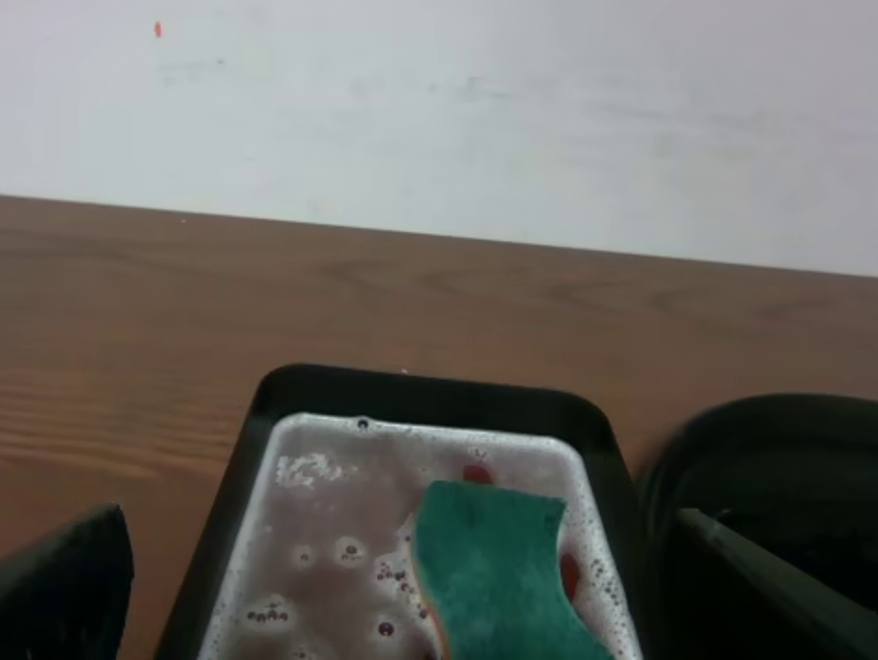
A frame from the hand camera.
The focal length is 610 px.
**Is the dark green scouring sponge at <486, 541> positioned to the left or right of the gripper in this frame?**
right

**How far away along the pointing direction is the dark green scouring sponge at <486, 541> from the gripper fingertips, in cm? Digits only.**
12.2

